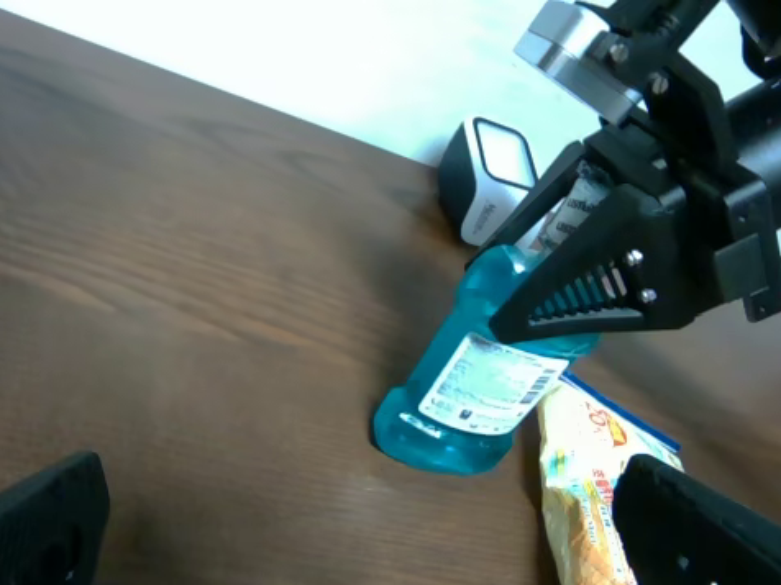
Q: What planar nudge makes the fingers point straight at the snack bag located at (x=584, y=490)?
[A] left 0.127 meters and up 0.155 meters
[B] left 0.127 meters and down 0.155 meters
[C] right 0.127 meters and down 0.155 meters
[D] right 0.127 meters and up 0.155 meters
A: C
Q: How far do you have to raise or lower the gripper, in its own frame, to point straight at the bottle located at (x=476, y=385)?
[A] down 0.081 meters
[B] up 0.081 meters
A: A
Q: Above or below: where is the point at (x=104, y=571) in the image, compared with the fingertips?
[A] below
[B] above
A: A
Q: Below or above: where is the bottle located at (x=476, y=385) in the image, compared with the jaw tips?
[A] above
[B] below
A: A
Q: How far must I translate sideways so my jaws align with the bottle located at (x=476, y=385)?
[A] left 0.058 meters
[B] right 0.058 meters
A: B
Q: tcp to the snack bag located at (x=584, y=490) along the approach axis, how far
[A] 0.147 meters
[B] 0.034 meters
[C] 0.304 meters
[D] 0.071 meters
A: A
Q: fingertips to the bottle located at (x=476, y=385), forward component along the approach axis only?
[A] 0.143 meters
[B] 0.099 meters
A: A
